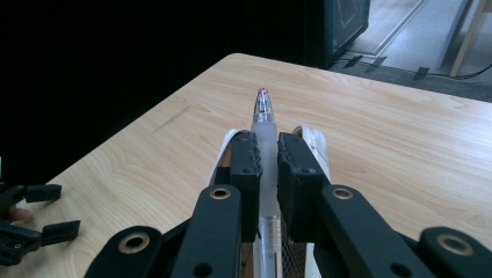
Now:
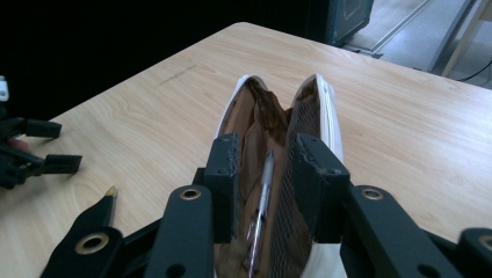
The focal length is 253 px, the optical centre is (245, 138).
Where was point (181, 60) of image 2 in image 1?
[176, 102]
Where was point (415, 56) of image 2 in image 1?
[421, 54]
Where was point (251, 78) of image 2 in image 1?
[239, 131]
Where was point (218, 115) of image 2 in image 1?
[214, 160]
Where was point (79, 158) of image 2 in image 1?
[77, 222]
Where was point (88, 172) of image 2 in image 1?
[87, 235]
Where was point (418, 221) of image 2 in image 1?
hidden
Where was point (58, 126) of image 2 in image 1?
[58, 188]
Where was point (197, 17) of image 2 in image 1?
[195, 46]
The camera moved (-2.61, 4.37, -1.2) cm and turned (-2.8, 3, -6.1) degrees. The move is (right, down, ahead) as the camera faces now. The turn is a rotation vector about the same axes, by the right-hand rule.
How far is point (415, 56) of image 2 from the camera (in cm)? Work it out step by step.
Same point in image 1: (421, 54)
Lens distortion: small
Corrected for the turn = (421, 54) rotated by (2.8, -3, 6.1) degrees = (413, 62)
Parallax in y = 62 - 56 = 6 px, too small to triangulate
Depth by eye ≈ 153.9 cm
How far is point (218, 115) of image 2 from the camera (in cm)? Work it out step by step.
Same point in image 1: (214, 160)
Lens distortion: small
Corrected for the turn = (214, 160) rotated by (2.8, -3, 6.1) degrees = (199, 144)
Parallax in y = 144 - 115 = 29 px
Pixels from centre = 144 - 138 = 6 px
Depth = (focal length · move down - pixels from centre · move ahead) / parallax = (253 · 4.37 - 6 · (-1.2)) / 29 = (1105.61 - (-7.2)) / 29 = 1112.81 / 29 = 38.4 cm
